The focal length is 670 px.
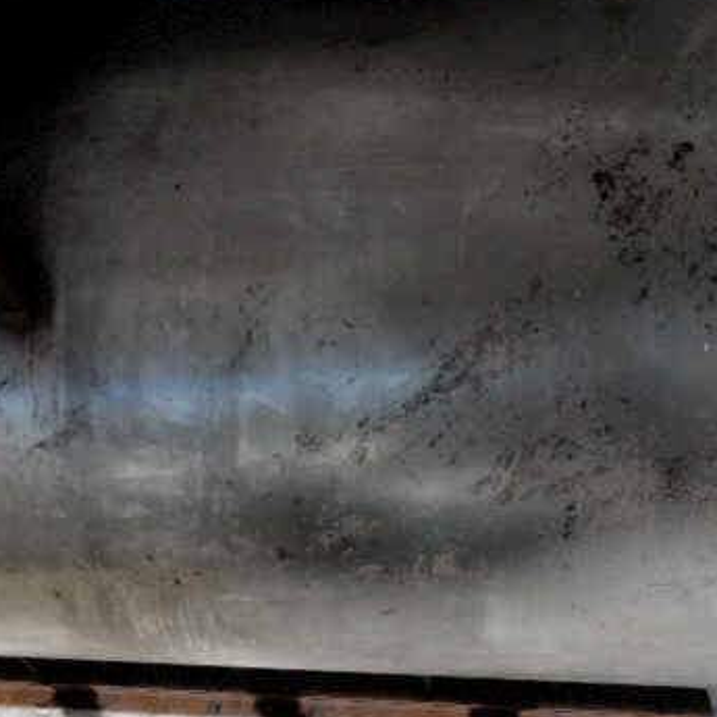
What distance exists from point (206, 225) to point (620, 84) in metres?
1.39

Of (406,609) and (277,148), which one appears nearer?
(277,148)

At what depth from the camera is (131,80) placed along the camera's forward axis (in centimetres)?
235

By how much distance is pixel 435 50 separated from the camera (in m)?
2.17

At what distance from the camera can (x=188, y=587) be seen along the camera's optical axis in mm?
2526

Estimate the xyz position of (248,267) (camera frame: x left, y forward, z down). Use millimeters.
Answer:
(347, 2110, -297)

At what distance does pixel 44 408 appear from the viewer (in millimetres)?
2289

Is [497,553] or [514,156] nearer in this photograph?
[514,156]

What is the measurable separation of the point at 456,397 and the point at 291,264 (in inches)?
25.9

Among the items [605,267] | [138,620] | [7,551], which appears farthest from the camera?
[138,620]

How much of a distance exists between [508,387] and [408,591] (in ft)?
2.79

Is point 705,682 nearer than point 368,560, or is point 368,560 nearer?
point 368,560

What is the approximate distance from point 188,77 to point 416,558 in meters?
1.84

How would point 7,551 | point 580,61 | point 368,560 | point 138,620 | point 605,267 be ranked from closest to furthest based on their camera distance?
point 605,267, point 580,61, point 368,560, point 7,551, point 138,620

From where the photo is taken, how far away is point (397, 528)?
223 centimetres

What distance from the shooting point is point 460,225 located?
6.55ft

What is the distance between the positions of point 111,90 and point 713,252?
2.08 metres

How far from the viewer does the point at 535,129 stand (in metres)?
2.00

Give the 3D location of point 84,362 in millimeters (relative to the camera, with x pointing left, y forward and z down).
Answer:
(893, 2227, 4)

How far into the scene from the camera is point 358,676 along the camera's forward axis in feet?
13.0

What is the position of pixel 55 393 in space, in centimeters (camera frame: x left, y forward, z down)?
(100, 227, 11)

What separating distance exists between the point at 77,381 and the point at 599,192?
1.77 meters

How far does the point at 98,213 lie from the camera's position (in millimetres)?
2220
